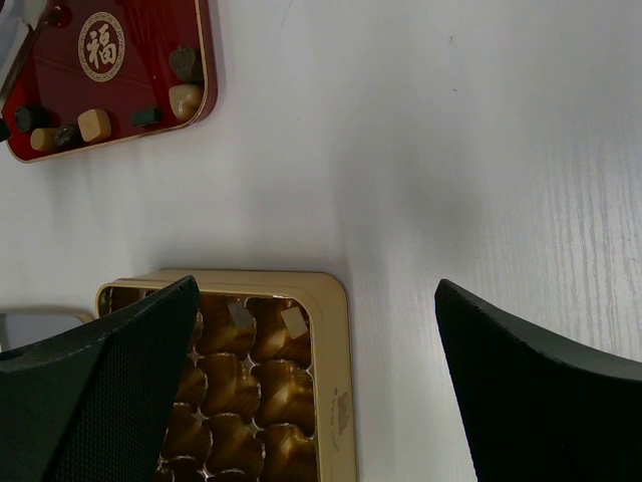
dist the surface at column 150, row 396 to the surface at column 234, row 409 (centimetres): 17.7
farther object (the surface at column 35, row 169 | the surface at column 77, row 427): surface at column 35, row 169
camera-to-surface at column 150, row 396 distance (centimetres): 11.0
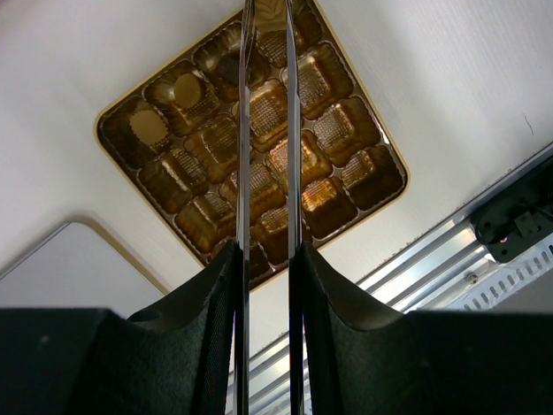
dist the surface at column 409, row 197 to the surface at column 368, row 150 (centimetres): 7.2
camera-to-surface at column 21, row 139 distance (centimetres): 29.1
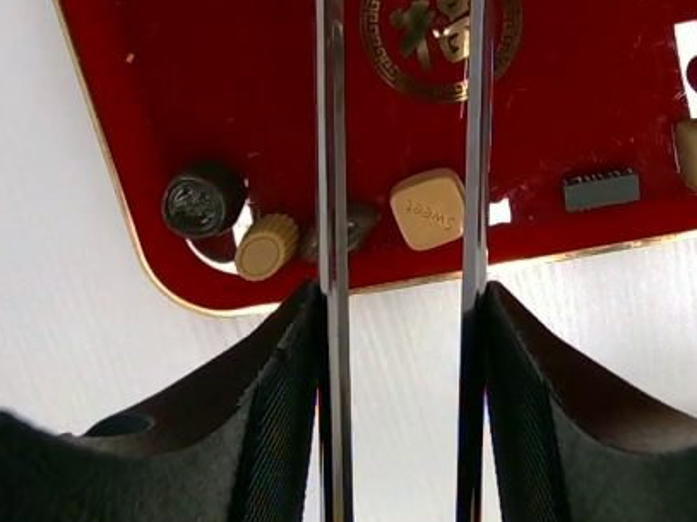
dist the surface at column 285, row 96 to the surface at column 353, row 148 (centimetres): 3.0
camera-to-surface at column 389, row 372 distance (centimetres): 27.1
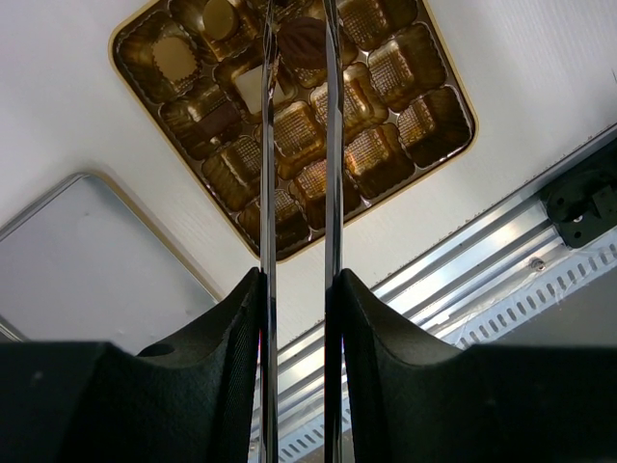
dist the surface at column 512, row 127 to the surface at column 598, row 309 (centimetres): 22.0
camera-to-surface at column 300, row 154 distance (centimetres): 27.4
